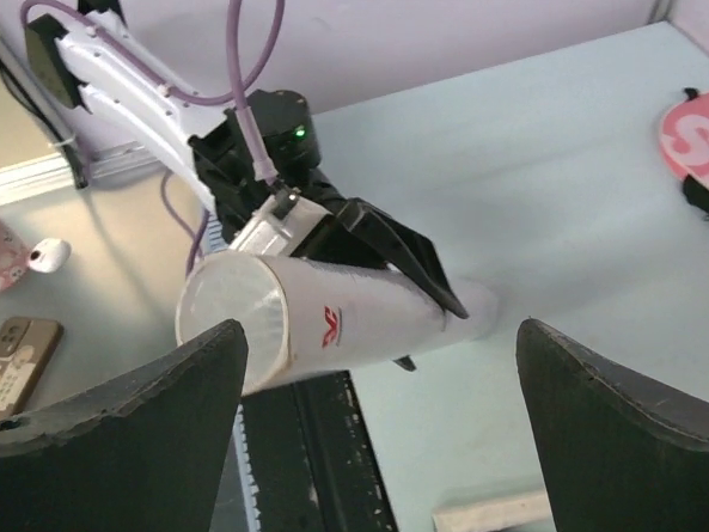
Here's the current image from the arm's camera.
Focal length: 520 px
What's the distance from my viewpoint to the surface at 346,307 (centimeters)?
It's 27.5 cm away.
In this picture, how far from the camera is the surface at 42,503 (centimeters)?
6.4 cm, roughly.
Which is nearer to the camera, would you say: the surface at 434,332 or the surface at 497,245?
The surface at 434,332, by the look of it.
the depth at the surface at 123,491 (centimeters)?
Approximately 8.3 cm.
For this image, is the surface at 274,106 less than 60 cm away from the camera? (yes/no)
Yes.
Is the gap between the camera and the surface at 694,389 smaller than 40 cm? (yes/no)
No.
